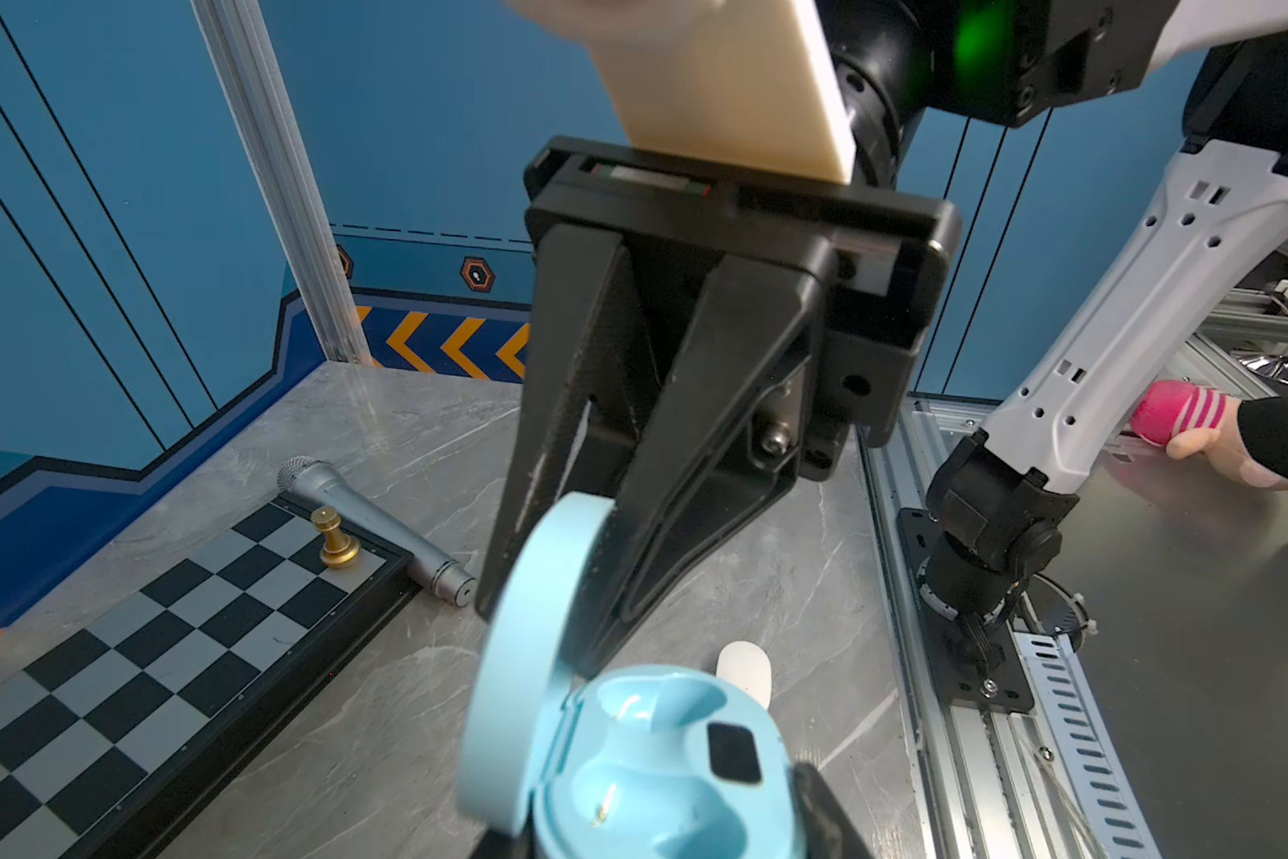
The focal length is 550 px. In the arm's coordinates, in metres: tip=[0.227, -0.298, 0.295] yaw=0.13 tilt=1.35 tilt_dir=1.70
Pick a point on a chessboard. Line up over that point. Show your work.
Chessboard: pixel (52, 786)
Spot straight below the gripper: (664, 799)
Gap right in the image ≈ -0.350 m
Gap up in the image ≈ 0.105 m
Image right, in the arm's axes = (cos(yaw), sin(yaw)) = (cos(0.13), sin(0.13)) = (0.992, 0.130)
Image up, in the arm's axes = (-sin(yaw), cos(yaw)) = (-0.130, 0.992)
Move = gap right × image right + gap up × image up = -0.350 × (0.992, 0.130) + 0.105 × (-0.130, 0.992) = (-0.361, 0.059) m
Target = tip + move = (0.227, -0.298) + (-0.361, 0.059) = (-0.134, -0.239) m
Distance to move = √((-0.361)² + 0.059²) = 0.366 m
Lined up before the move (within 0.02 m)? 0.366 ≥ 0.02, so no
